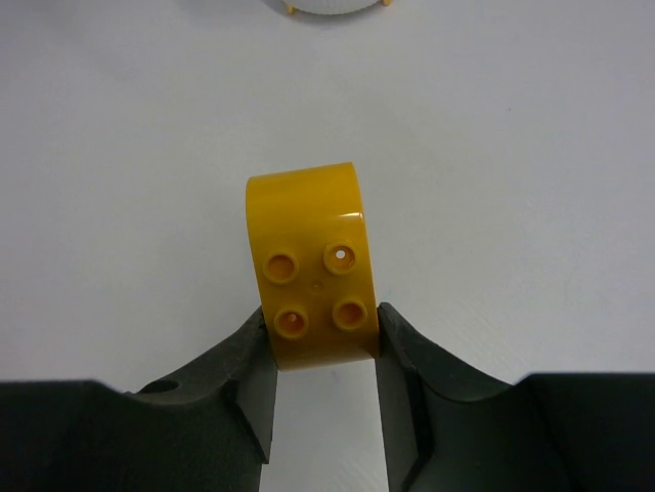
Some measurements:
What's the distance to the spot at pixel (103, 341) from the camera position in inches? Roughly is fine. 12
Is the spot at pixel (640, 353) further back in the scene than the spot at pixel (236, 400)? Yes
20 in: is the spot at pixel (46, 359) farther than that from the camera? No
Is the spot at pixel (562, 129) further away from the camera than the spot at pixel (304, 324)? Yes
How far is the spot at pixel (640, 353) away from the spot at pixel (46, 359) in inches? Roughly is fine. 16
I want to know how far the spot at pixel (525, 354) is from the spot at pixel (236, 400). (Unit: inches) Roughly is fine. 10
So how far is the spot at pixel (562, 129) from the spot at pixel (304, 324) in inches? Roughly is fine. 12
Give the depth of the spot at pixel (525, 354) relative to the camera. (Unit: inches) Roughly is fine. 11
